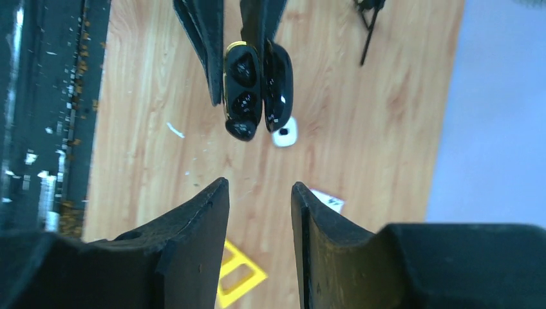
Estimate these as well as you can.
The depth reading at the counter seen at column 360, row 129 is 57 centimetres.
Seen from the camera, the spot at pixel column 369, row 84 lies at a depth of 57 centimetres.
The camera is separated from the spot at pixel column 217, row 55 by 16 centimetres.
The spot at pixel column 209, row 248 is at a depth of 10 centimetres.
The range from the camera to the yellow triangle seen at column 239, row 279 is 51 centimetres.
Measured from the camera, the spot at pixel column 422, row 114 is 63 centimetres away.
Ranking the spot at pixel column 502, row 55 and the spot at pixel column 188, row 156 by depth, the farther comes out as the spot at pixel column 502, row 55.
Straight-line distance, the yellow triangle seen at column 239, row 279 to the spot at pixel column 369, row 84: 46 centimetres.
